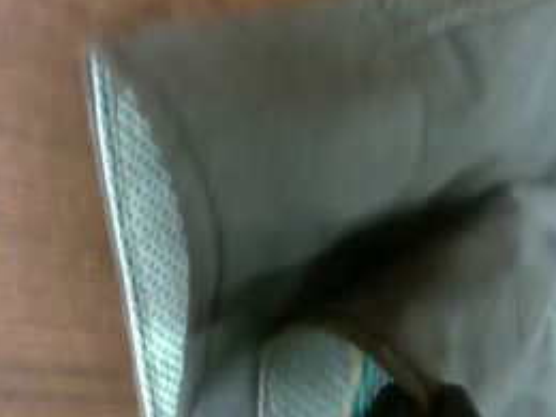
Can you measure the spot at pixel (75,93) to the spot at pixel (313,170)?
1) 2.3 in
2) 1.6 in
2

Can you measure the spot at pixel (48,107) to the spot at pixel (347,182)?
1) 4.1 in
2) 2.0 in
2

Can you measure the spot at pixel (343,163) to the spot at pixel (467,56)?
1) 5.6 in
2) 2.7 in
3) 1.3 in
3

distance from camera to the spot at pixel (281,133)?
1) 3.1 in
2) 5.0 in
2

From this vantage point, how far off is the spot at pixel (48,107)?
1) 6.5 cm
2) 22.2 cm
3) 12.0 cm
3

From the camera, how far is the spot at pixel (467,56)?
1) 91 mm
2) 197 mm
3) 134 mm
3

